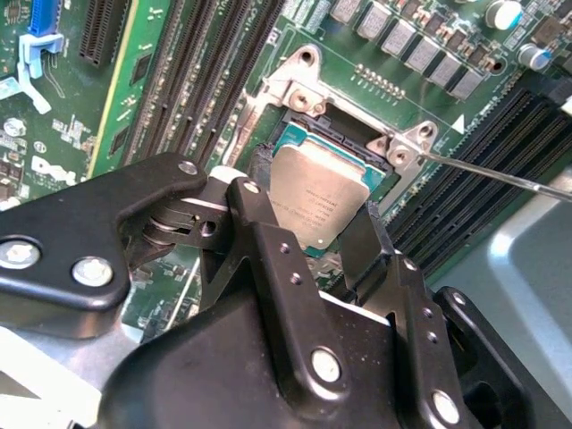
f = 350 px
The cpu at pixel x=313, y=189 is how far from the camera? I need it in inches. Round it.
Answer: That's 6 in.
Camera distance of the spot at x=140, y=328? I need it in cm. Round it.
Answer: Estimated at 22 cm.
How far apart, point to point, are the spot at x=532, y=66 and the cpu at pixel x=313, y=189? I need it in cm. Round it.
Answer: Roughly 9 cm in a straight line.
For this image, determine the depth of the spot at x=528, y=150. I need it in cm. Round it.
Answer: 14 cm.
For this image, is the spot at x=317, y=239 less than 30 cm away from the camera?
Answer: yes
